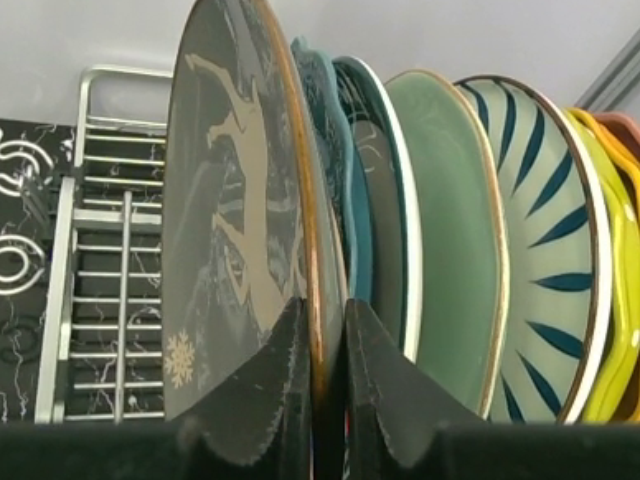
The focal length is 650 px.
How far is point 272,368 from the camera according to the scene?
100mm

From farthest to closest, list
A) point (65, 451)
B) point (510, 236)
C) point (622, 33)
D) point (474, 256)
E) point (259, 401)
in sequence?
point (622, 33)
point (510, 236)
point (474, 256)
point (259, 401)
point (65, 451)

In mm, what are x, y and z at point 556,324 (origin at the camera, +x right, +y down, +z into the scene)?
(95, 34, 256)

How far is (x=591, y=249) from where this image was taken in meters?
0.235

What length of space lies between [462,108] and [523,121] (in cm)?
4.8

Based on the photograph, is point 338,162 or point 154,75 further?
point 154,75

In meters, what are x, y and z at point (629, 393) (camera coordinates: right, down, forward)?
(0.127, 0.063, 0.262)

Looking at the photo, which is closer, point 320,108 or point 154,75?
point 320,108

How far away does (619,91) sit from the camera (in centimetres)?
65.6

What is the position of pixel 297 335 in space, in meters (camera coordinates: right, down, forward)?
(-0.004, 0.017, 0.117)

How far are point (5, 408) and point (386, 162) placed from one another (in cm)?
39.7

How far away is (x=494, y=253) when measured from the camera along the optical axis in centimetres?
22.6

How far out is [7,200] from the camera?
0.582m

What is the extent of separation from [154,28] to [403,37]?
0.225 metres

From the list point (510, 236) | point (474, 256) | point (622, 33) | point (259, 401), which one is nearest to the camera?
point (259, 401)

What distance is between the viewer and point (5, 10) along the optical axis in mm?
527

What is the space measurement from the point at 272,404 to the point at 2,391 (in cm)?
48.0

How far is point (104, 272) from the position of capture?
0.565 metres

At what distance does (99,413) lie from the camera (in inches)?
19.91

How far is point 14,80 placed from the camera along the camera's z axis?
0.589 metres

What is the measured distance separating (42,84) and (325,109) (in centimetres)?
46.4

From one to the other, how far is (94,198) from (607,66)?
0.525 meters

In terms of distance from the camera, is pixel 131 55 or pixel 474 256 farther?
pixel 131 55
